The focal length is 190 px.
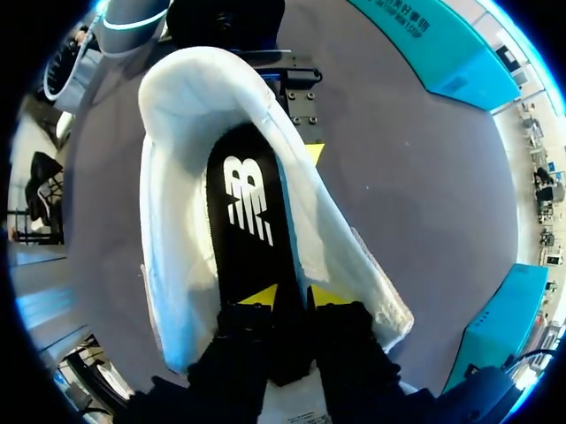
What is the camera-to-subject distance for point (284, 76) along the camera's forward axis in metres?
0.10

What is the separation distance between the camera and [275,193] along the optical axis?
0.373 feet

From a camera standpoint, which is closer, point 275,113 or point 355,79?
point 275,113

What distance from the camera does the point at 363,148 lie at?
164 mm

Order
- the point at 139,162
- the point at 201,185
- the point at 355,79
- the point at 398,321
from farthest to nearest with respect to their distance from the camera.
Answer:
the point at 355,79 → the point at 139,162 → the point at 201,185 → the point at 398,321

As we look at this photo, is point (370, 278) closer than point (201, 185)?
Yes

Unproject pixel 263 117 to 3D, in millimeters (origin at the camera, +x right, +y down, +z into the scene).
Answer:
(-13, -39, 66)

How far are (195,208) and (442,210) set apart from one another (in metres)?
0.25

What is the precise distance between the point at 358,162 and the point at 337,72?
118 mm

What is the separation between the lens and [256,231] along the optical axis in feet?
0.37

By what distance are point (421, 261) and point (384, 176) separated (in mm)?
104

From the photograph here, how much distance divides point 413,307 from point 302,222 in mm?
187

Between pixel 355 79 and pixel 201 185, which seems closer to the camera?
pixel 201 185

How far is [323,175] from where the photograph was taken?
15.9 centimetres

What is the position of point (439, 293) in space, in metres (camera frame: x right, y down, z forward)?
(0.184, 0.099, 0.172)

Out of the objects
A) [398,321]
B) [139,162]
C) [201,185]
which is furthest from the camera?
[139,162]

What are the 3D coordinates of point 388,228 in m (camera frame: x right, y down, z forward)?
(0.090, 0.011, 0.165)

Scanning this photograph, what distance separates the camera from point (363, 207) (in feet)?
0.53

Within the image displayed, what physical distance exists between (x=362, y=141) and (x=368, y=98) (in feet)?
0.20

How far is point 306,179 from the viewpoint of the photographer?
0.08 meters

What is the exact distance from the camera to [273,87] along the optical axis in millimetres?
153

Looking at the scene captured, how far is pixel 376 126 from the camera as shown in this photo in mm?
167

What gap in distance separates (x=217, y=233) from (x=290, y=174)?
2.52 inches
